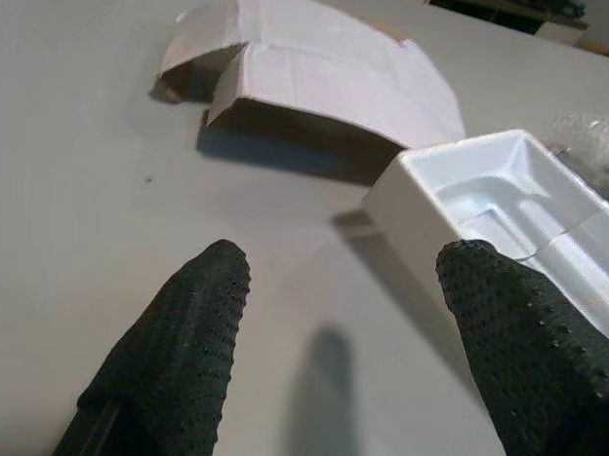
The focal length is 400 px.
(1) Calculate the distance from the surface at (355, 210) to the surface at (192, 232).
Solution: The distance is about 76 mm.
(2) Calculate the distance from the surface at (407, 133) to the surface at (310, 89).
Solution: The distance is about 55 mm.
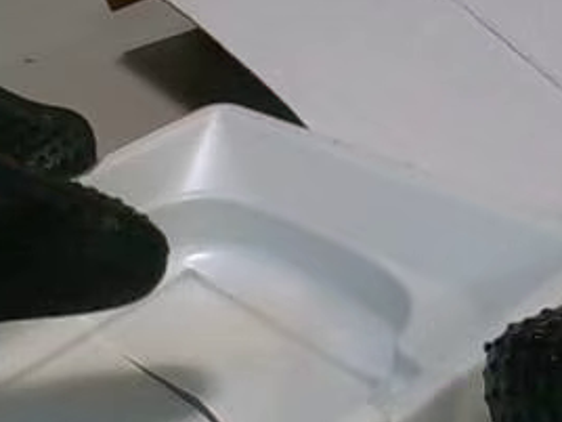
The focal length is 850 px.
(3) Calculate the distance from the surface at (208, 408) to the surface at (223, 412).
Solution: The distance is about 3 mm.
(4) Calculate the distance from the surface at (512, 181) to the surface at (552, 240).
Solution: The distance is about 35 mm.
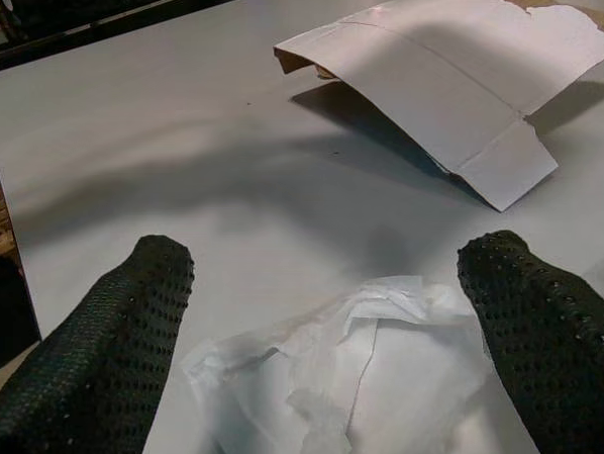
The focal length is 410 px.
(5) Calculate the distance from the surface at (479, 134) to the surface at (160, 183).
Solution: The distance is about 171 mm.
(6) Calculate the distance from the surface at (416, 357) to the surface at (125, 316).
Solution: The distance is about 90 mm.
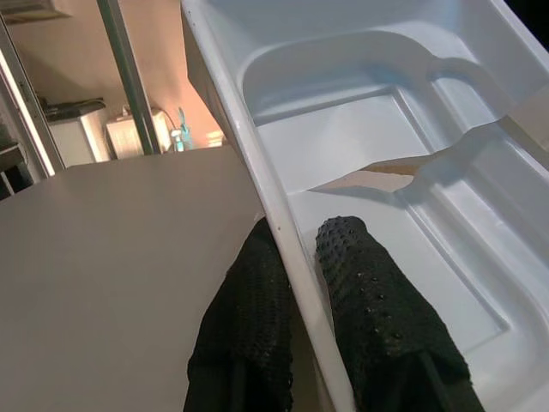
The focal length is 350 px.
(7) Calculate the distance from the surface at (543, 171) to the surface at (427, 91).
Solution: The distance is about 59 mm.
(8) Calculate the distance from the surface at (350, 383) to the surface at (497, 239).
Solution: The distance is about 117 mm.
